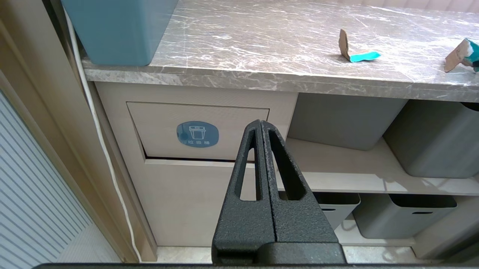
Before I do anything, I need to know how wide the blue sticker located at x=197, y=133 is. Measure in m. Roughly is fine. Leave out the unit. 0.10
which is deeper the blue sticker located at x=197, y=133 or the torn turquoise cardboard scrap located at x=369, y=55 blue sticker
